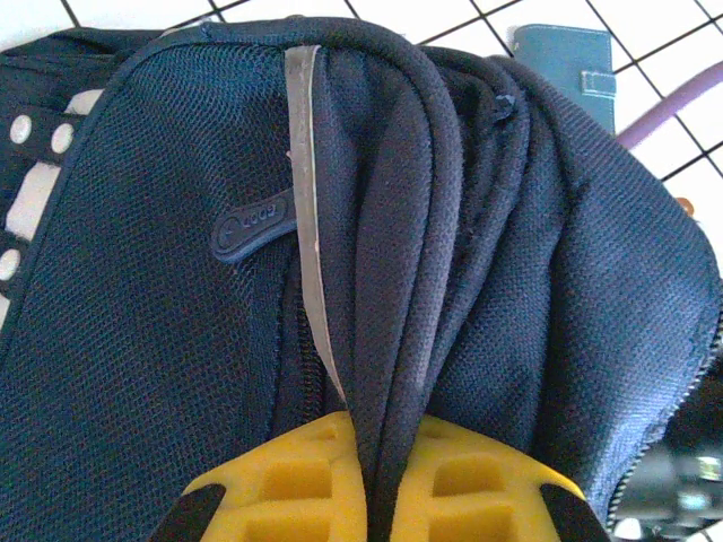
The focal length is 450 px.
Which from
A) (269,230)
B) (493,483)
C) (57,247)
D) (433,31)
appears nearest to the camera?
(493,483)

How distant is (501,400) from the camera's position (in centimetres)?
7.9

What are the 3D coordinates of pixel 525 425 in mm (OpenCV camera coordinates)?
(29, 27, 78)

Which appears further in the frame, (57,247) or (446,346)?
(57,247)

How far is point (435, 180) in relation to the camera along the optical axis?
7.4 cm

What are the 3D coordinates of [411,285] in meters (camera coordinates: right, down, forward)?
(0.008, 0.002, 0.072)

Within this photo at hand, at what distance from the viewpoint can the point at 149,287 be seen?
127 mm

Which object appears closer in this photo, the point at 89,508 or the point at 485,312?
the point at 485,312

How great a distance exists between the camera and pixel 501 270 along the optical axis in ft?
0.258

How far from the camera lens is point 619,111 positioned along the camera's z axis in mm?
377

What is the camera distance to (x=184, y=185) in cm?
12.6

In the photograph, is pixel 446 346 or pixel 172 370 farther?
pixel 172 370

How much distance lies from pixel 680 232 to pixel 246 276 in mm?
96

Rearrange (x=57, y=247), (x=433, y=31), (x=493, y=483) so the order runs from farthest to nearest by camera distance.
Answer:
(x=433, y=31)
(x=57, y=247)
(x=493, y=483)

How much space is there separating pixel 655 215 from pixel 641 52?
415 mm

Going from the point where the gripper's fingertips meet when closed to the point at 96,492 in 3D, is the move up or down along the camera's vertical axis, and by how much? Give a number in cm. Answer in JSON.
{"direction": "down", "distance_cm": 2.6}

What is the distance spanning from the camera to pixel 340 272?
3.41 inches

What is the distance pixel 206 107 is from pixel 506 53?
1.099 feet

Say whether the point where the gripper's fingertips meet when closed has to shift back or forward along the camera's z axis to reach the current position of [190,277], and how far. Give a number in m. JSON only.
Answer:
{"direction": "forward", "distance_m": 0.030}

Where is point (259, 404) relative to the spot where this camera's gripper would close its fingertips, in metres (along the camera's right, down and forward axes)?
(-0.027, -0.001, 0.019)

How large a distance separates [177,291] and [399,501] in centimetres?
8.9

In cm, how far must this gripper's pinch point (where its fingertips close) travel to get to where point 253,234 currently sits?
5.6

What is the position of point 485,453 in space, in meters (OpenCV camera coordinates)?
(0.020, 0.029, 0.072)

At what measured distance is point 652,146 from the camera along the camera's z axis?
373 mm

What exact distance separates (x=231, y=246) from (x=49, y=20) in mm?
352

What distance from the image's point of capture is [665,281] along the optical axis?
0.253ft

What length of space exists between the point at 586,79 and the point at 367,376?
0.378 m
